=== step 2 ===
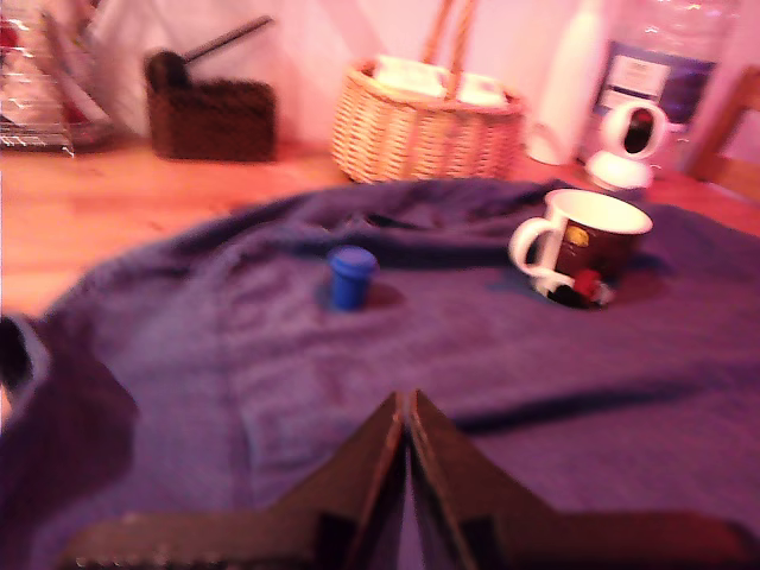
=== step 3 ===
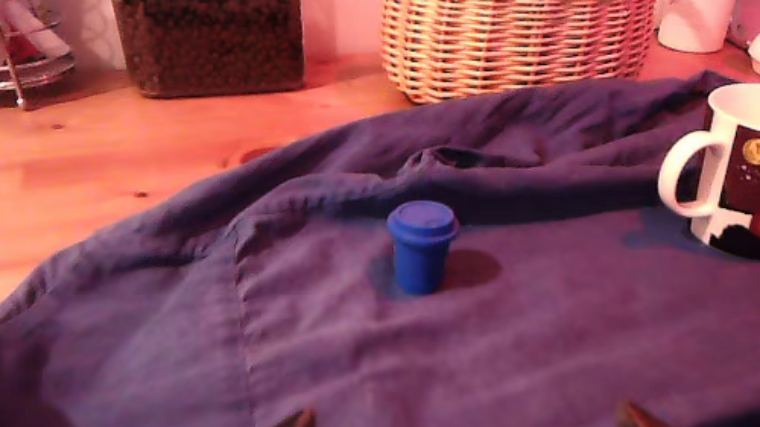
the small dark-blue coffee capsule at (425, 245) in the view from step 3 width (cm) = 3
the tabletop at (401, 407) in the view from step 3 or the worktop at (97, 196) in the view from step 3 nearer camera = tabletop
